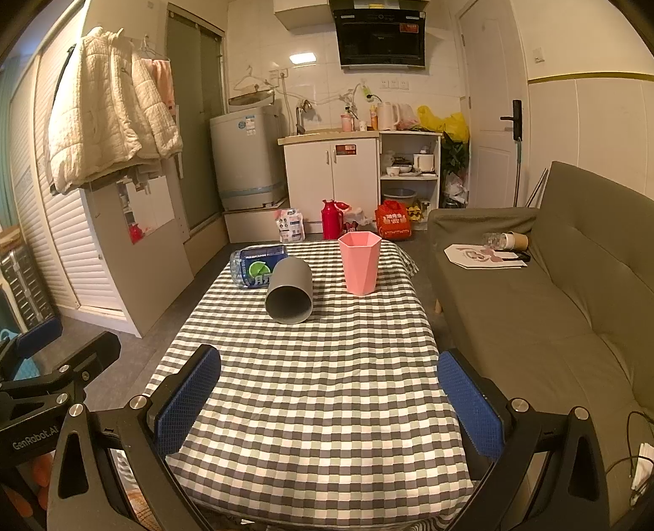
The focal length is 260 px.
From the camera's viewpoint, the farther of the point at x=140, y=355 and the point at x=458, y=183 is the point at x=458, y=183.
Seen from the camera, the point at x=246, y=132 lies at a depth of 1.671 m.
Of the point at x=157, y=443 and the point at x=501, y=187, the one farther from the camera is the point at x=501, y=187.
